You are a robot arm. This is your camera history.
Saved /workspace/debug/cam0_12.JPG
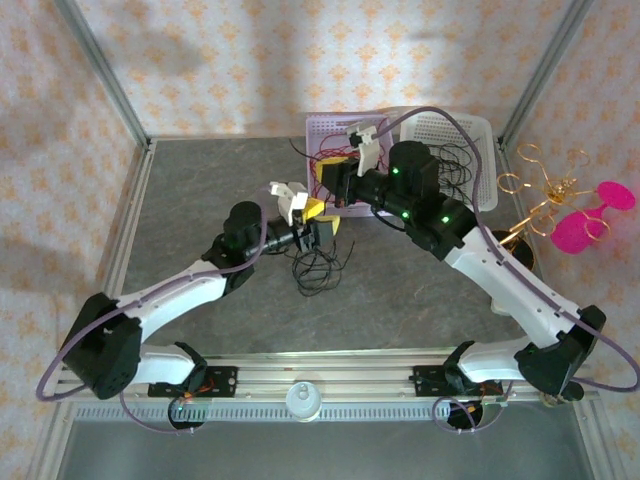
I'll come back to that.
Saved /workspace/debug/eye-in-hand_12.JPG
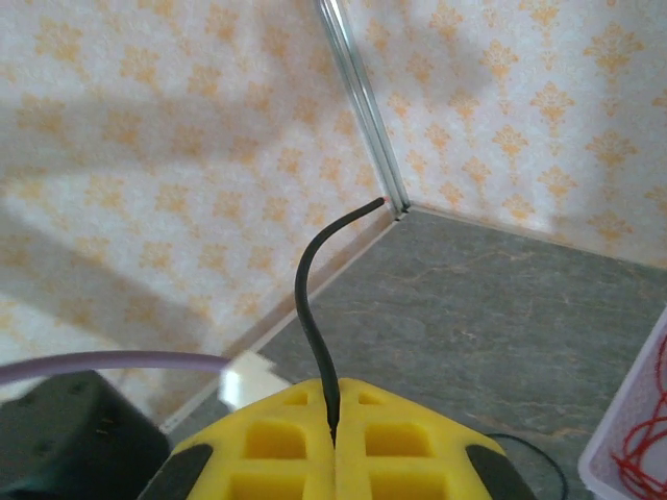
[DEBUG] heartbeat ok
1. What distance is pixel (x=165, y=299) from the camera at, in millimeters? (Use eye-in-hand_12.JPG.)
685 mm
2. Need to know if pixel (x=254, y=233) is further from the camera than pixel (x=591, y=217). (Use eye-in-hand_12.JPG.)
yes
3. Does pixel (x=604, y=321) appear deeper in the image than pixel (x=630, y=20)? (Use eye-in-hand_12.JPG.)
yes
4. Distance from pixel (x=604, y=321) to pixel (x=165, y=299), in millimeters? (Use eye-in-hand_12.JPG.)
652 mm
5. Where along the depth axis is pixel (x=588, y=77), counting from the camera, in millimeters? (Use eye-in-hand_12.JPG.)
481 mm
